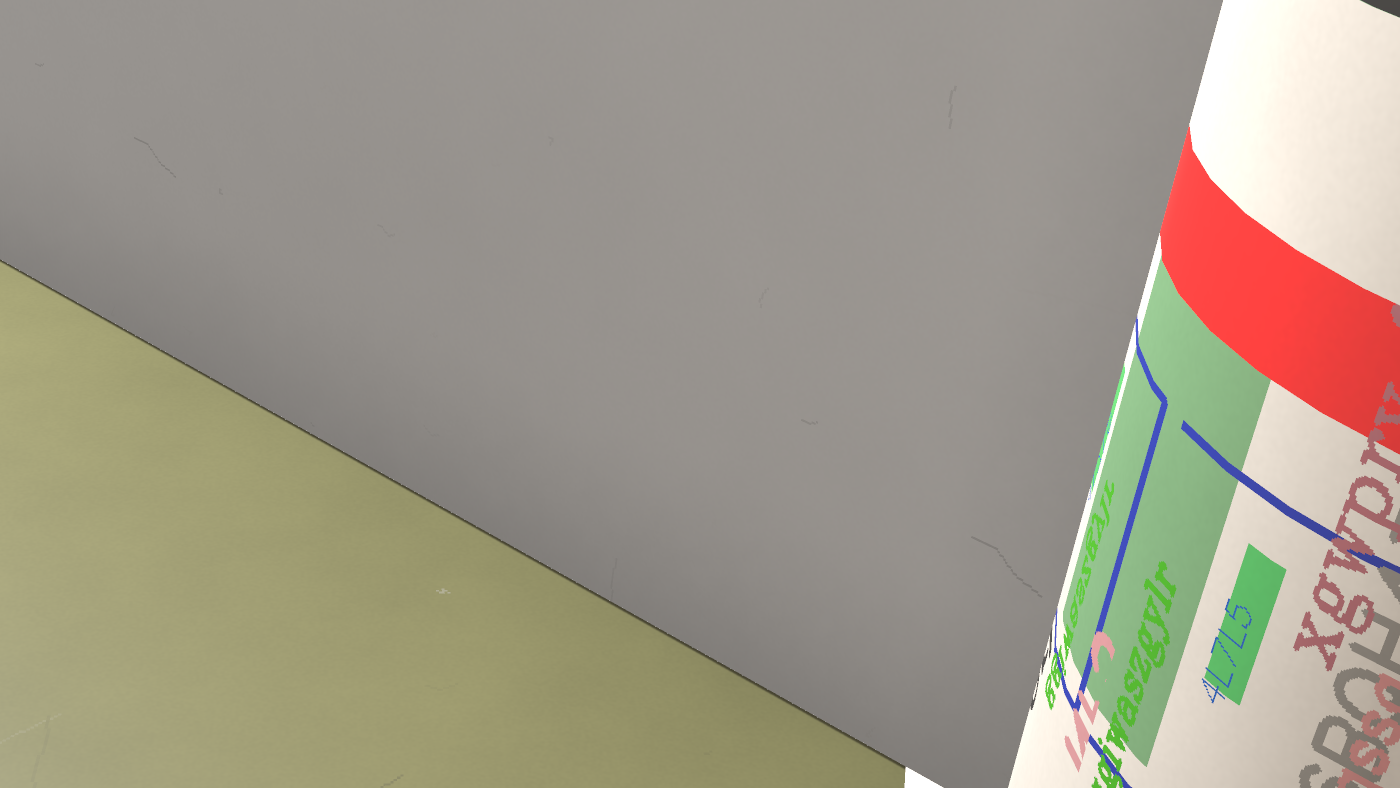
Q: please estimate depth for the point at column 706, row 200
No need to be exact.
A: ~28 cm
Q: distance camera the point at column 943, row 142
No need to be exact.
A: ~25 cm
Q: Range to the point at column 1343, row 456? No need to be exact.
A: ~15 cm
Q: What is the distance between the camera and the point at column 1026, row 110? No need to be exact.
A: ~24 cm
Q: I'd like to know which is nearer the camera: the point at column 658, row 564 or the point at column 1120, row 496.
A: the point at column 1120, row 496
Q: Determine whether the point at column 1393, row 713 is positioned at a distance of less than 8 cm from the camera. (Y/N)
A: N
